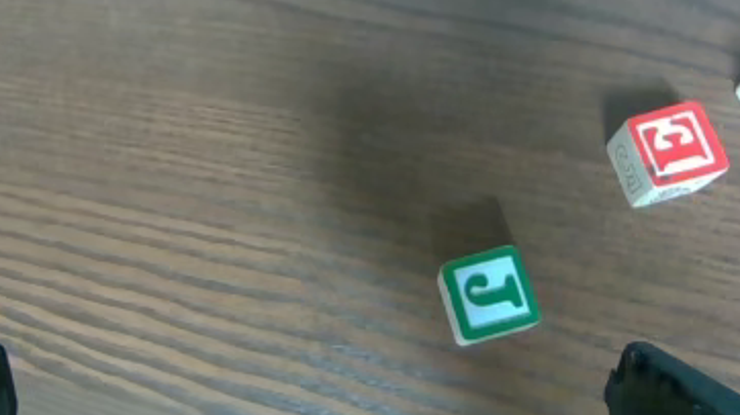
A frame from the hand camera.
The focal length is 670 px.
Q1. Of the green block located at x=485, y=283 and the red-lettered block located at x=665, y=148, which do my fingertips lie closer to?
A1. That's the green block.

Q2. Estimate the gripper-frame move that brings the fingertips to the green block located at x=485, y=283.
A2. The TCP reaches the green block located at x=485, y=283 after a tool-frame translation of 69 mm to the right, 83 mm down and 131 mm forward.

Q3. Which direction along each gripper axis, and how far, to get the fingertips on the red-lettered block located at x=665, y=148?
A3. You'd move 141 mm to the right, 41 mm down and 160 mm forward.

